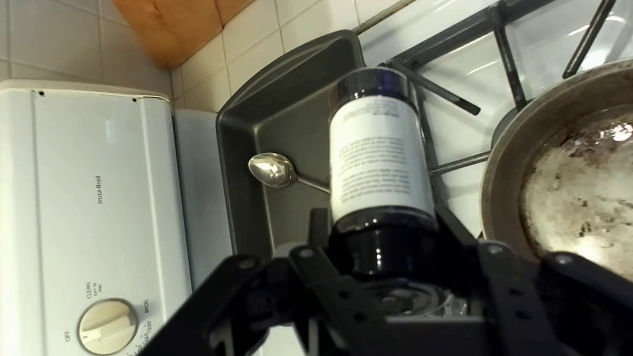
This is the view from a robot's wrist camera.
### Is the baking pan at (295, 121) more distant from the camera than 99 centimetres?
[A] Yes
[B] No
B

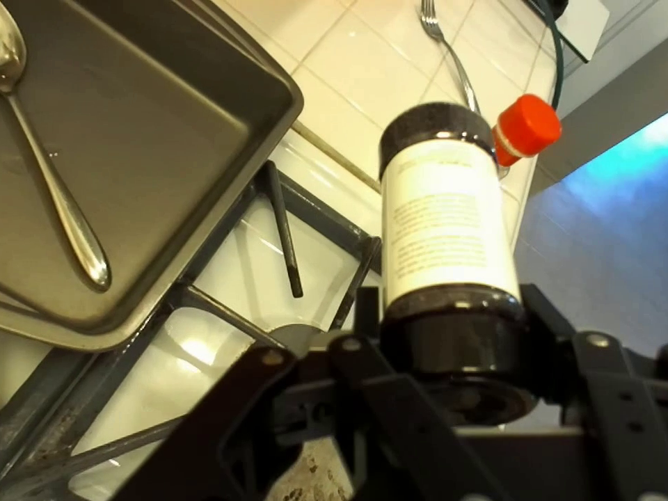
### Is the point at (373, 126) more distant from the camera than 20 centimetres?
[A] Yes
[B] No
A

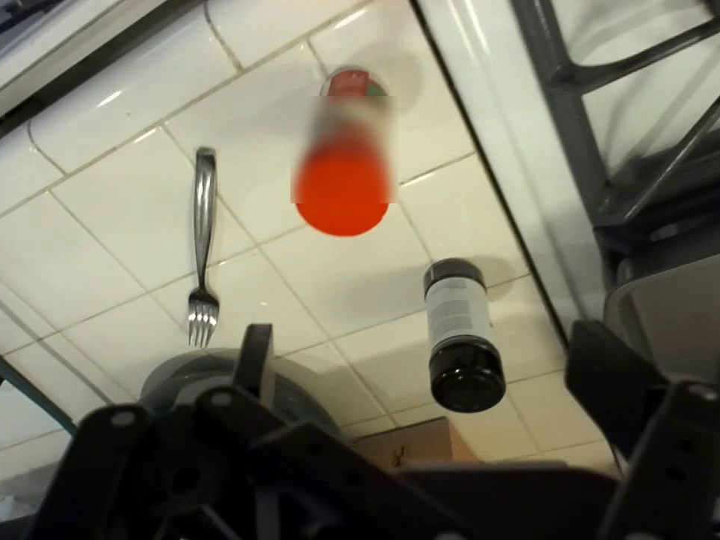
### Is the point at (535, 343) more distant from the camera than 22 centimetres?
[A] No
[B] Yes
B

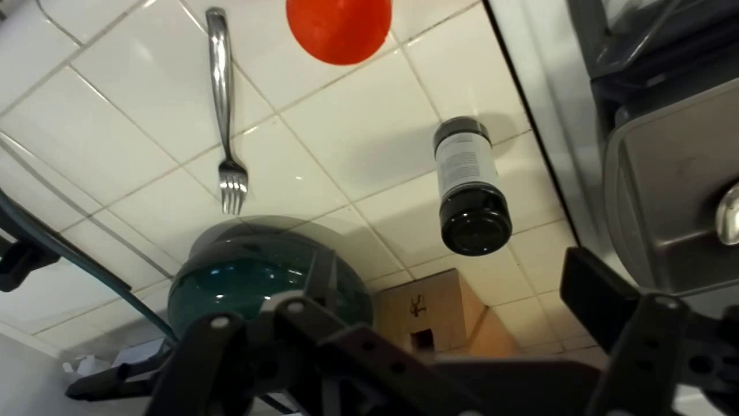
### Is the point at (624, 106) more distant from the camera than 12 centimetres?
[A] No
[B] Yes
B

